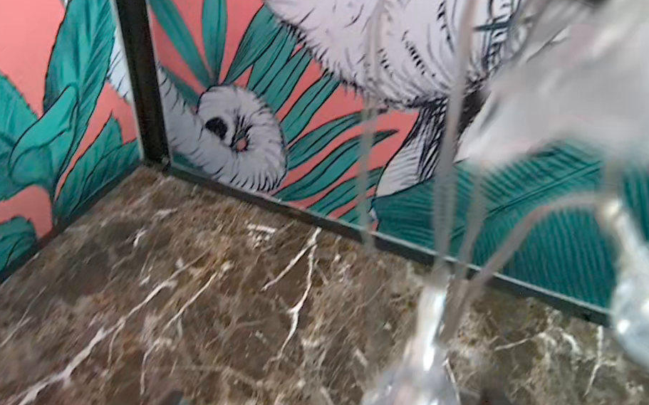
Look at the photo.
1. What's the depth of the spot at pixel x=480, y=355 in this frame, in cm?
Looks like 52.1 centimeters.
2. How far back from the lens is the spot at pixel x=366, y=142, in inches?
24.7 inches or so.
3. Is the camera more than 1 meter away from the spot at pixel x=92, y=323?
No.
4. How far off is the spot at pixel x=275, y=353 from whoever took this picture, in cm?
Estimated at 51.6 centimeters.
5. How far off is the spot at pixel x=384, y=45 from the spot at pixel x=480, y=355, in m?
That's roughly 0.334 meters.
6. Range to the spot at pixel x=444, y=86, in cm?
Maybe 53.8 centimeters.
